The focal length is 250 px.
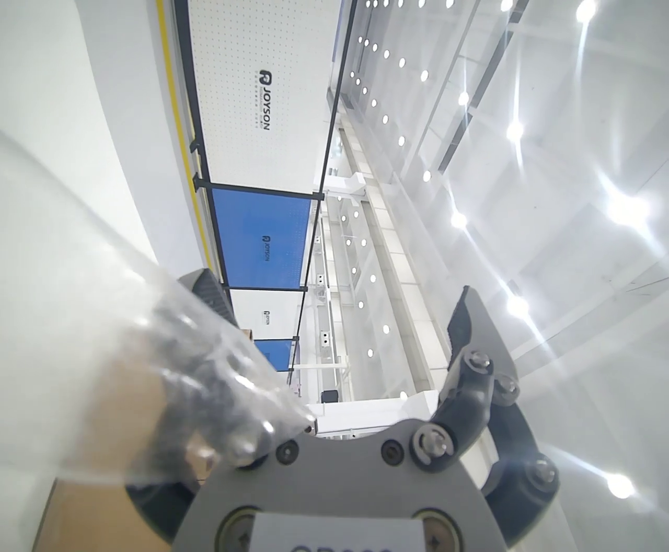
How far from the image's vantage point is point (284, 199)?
7.984 feet

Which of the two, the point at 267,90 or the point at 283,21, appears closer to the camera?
the point at 283,21

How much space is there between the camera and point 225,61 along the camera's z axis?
161.7cm

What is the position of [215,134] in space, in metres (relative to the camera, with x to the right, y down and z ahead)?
(-1.011, -1.143, 1.957)

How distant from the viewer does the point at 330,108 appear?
2.082m

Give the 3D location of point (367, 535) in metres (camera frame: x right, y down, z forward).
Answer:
(0.005, 0.050, 0.045)

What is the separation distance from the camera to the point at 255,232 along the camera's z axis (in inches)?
105.91

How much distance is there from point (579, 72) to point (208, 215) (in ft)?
18.373

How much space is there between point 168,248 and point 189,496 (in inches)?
83.45

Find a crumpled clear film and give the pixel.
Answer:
[119, 323]

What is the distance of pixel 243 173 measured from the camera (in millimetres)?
2223

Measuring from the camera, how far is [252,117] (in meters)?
1.896

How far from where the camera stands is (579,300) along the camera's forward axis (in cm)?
338.3

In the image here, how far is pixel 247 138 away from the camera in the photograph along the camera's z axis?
200.8 cm

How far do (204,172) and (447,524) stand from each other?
8.722 ft

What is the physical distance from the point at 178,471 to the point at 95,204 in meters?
0.317

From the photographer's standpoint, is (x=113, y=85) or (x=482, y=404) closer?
(x=482, y=404)

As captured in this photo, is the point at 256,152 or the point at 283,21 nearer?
the point at 283,21
